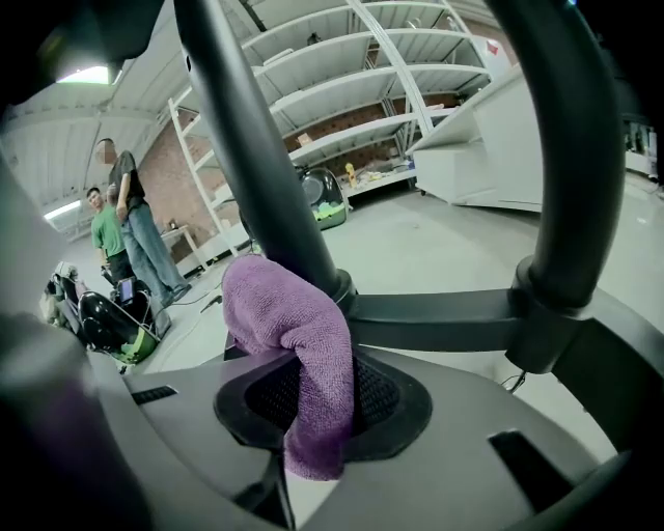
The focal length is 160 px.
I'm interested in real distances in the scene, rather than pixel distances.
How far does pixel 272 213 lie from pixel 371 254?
0.43 m

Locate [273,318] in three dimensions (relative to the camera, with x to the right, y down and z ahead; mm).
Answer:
(-34, 32, 91)

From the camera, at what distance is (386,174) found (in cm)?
109.9

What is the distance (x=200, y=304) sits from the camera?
0.72 metres

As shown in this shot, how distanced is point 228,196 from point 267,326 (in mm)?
1554

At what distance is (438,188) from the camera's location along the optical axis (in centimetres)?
67.9

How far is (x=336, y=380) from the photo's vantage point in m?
0.07

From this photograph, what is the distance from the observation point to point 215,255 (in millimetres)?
2233

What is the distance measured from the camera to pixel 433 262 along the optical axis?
1.089 ft

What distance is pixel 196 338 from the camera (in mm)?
424

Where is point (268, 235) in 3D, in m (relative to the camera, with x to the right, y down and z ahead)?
(-0.041, -0.021, 0.102)

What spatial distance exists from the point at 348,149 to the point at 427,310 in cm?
187.6

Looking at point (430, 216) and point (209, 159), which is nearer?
point (430, 216)

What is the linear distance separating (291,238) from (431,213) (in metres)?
0.74

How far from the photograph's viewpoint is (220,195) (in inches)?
48.07

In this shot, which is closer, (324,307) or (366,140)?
(324,307)

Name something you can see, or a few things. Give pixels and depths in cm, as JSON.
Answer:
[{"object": "purple cloth", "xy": [296, 342], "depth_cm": 8.4}]

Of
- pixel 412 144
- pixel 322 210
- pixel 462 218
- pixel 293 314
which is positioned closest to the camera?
pixel 293 314
